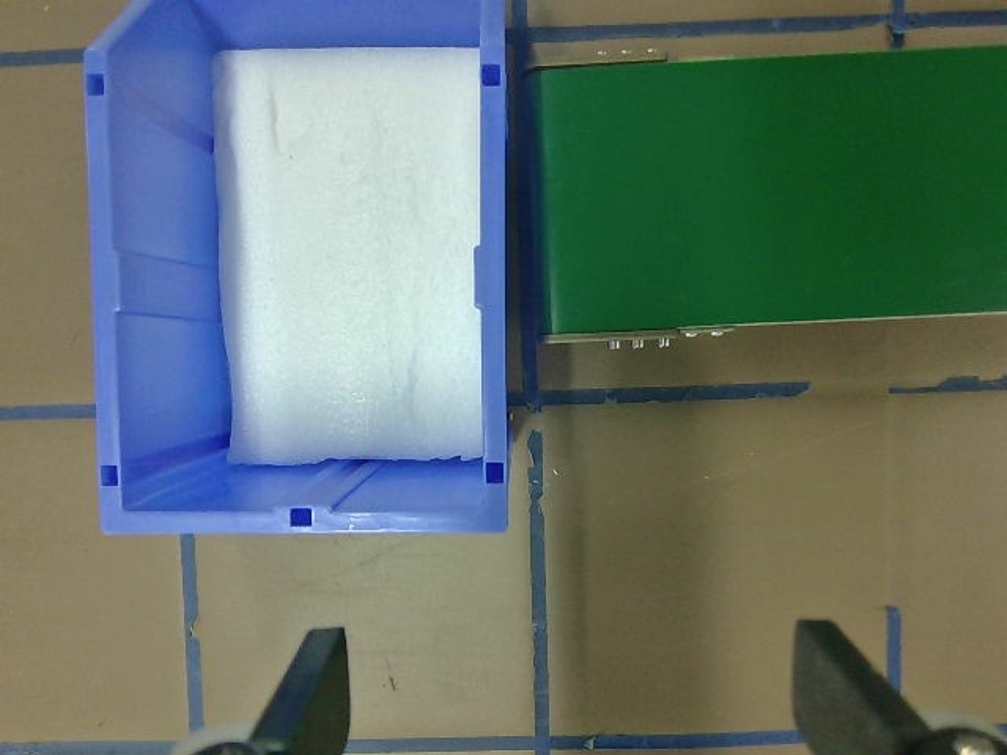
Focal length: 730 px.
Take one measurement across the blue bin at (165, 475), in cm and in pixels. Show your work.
True span ≈ 20.1 cm
Edge pixels: (92, 267), (503, 265)
Span in pixels = √((503 - 92)² + (267 - 265)²) = 411 px
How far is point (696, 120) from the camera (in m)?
0.408
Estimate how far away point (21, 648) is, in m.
0.506
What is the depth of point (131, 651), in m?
0.505
